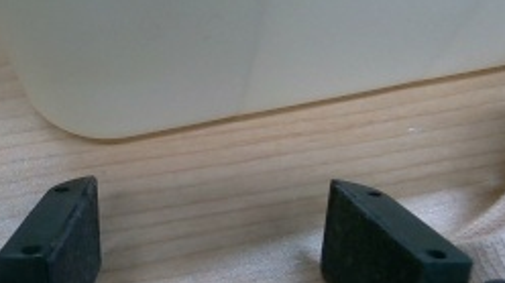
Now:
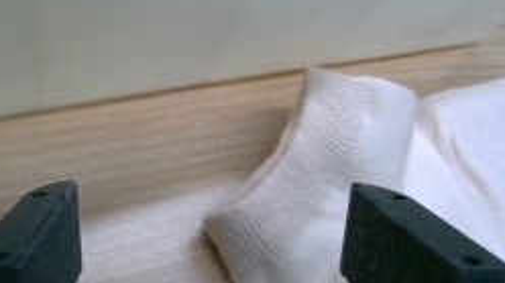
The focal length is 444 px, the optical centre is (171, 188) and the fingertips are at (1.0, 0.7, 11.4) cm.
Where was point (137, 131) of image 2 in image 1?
[341, 138]
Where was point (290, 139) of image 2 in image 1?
out of view
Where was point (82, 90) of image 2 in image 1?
[286, 94]
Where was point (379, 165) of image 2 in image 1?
out of view
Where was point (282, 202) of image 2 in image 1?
out of view
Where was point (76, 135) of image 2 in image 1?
[274, 144]
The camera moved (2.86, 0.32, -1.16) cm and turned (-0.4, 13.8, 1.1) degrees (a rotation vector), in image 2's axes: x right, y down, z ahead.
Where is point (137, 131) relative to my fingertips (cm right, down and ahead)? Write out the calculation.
Same point in image 1: (341, 138)
Lens distortion: small
Corrected for the turn = (341, 138) rotated by (0.4, -13.8, -1.1) degrees = (226, 136)
Parallax in x = 226 - 137 = 89 px
Pixels from centre = 226 - 171 = 55 px
Depth = (focal length · move right - pixels from centre · move ahead) / parallax = (444 · 2.86 - 55 · (-1.16)) / 89 = (1269.84 - (-63.8)) / 89 = 1333.64 / 89 = 15.0 cm
Right of the camera = (x - centre x) · depth / focal length = (137 - 171) · 15.0 / 444 = -1.1 cm
Down from the camera = (y - centre y) · depth / focal length = (131 - 188) · 15.0 / 444 = -1.9 cm
From the fingertips = (right, down, depth) - fingertips = (-1.1, -1.9, 15.0) - (1.0, 0.7, 11.4) = (-2.1, -2.6, 3.6) cm
Between the fingers? no
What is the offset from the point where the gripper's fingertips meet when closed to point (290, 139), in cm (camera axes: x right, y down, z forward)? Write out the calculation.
Same point in image 1: out of view, so can't triangulate
Estimated depth ≈ 13.1 cm
Right of the camera = (x - centre x) · depth / focal length = (290 - 171) · 13.1 / 444 = 3.5 cm
Down from the camera = (y - centre y) · depth / focal length = (139 - 188) · 13.1 / 444 = -1.4 cm
From the fingertips = (right, down, depth) - fingertips = (3.5, -1.4, 13.1) - (1.0, 0.7, 11.4) = (2.5, -2.1, 1.7) cm
Between the fingers? no
